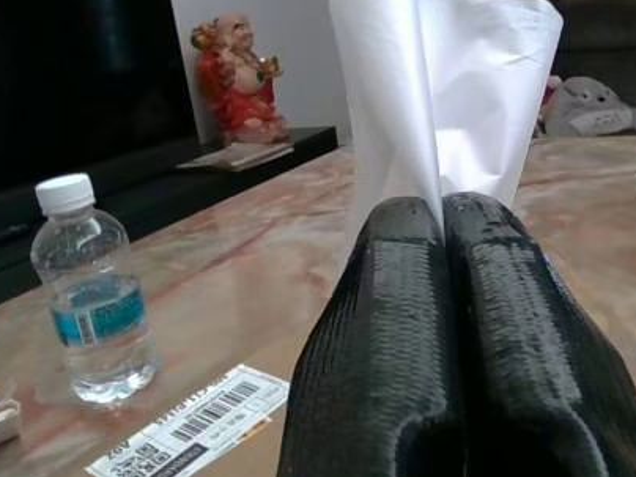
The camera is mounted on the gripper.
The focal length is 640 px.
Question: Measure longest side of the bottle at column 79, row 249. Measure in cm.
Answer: 13.6 centimeters

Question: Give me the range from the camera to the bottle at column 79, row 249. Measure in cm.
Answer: 36.1 centimeters

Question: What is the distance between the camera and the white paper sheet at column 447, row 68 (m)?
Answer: 0.135 meters

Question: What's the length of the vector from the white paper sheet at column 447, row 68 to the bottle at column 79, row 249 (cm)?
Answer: 30.1 centimeters

